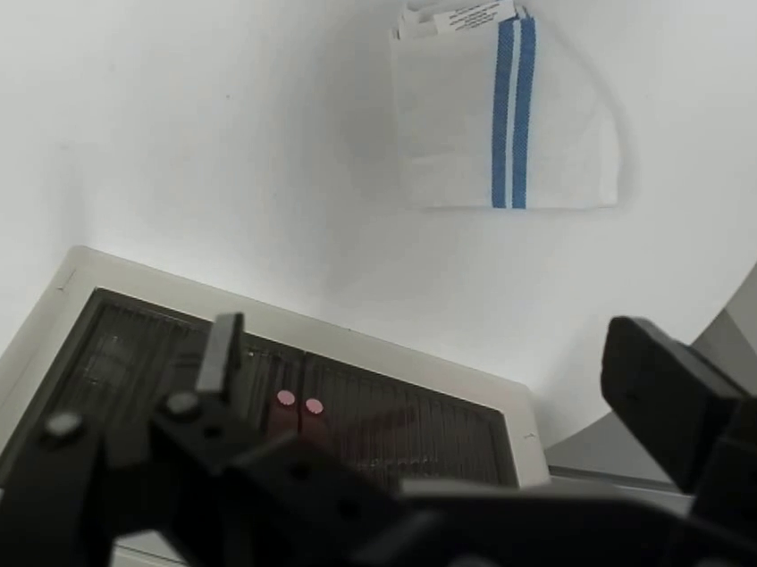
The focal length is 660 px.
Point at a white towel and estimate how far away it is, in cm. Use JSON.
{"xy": [506, 122], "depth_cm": 49.6}
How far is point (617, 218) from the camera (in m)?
0.56
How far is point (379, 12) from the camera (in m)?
0.47
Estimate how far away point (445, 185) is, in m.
0.54
